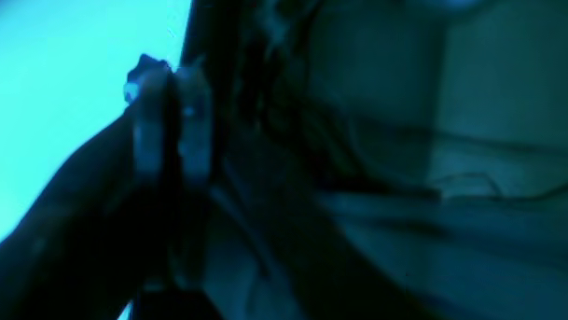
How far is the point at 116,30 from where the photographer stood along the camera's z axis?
14.2cm

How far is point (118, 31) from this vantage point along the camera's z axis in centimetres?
14.2

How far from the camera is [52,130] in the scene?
137 millimetres

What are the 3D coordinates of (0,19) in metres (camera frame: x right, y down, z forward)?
(-0.082, -0.041, 0.134)

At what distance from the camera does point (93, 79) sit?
0.140 m

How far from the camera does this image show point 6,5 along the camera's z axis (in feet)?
0.442

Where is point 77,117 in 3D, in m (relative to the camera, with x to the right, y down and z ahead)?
(-0.060, -0.012, 0.139)

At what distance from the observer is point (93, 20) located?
0.460ft

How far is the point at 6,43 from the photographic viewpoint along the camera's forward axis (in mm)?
135

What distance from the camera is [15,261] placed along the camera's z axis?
0.061m

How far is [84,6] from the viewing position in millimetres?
140

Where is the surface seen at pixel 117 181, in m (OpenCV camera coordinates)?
(-0.026, 0.003, 0.078)
